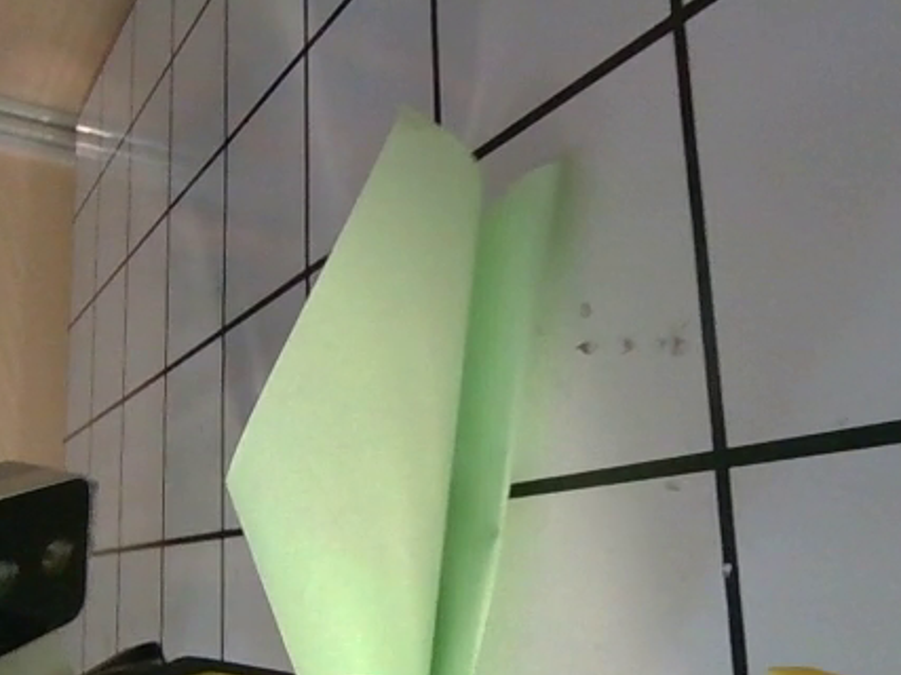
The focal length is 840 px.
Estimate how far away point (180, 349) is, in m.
0.47
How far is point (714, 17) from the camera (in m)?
0.18
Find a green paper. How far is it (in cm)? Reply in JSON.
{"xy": [372, 463], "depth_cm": 19.9}
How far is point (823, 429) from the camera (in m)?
0.15
